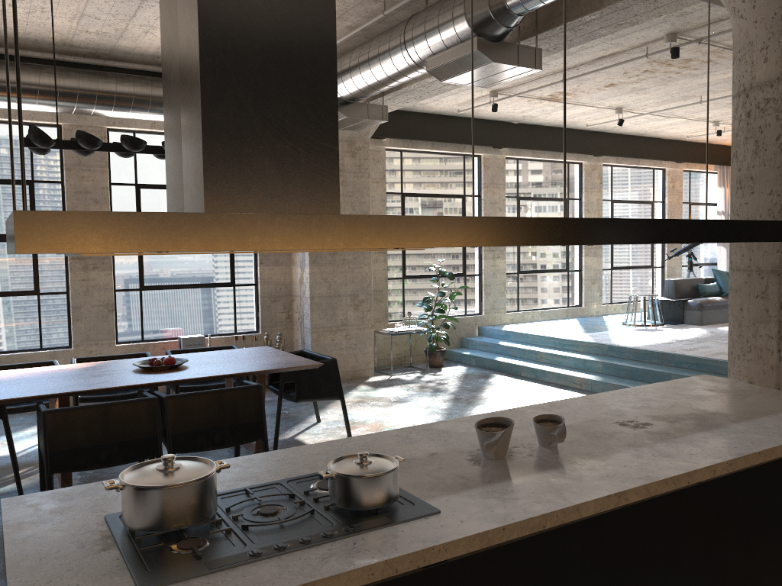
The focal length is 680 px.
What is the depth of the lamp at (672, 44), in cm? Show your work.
Edge pixels: (670, 32), (675, 59)
Actual span ≈ 25.0 cm
Apparent span = √((675 - 670)² + (59 - 32)²) = 27 px
Depth = focal length · actual span / apparent span = 680 · 25.0 / 27 = 629.6 cm
